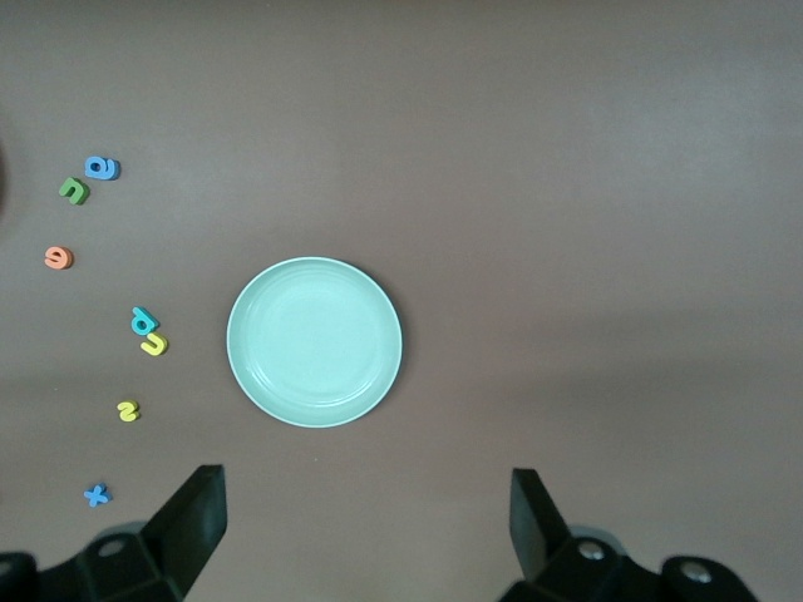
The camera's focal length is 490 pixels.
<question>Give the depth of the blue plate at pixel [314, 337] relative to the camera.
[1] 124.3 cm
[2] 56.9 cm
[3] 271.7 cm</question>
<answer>2</answer>
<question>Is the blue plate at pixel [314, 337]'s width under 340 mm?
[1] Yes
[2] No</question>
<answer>1</answer>
